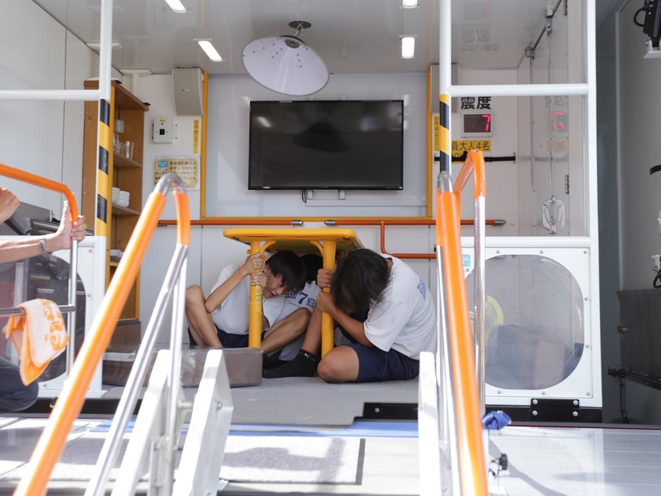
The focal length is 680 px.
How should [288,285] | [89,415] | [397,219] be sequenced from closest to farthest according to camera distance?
[89,415] < [288,285] < [397,219]

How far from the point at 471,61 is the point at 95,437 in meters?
4.32

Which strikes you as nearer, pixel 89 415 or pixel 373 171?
pixel 89 415

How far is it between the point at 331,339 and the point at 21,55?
2756 mm

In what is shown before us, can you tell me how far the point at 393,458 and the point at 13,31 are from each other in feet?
12.0

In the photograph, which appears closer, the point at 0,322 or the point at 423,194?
the point at 0,322

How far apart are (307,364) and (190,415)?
1095 millimetres

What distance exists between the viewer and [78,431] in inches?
104

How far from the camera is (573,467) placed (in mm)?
2233

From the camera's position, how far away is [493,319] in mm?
3120

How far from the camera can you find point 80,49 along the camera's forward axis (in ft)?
17.6

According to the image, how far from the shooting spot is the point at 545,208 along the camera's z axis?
14.0 ft

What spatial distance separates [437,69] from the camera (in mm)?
5698

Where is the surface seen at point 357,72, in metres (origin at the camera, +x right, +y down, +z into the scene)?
(0.24, -1.52, 5.88)

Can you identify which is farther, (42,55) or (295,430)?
(42,55)

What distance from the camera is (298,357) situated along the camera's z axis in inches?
154

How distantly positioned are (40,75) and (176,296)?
143 inches

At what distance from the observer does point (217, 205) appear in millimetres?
5934

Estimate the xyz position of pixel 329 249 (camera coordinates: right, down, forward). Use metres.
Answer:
(-0.01, 0.01, 3.85)

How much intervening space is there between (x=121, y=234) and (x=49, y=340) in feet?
11.8

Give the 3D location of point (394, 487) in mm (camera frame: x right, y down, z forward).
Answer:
(186, 692, 1960)

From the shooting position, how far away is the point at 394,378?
368 cm

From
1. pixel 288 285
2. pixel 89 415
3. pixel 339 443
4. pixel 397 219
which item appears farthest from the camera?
pixel 397 219
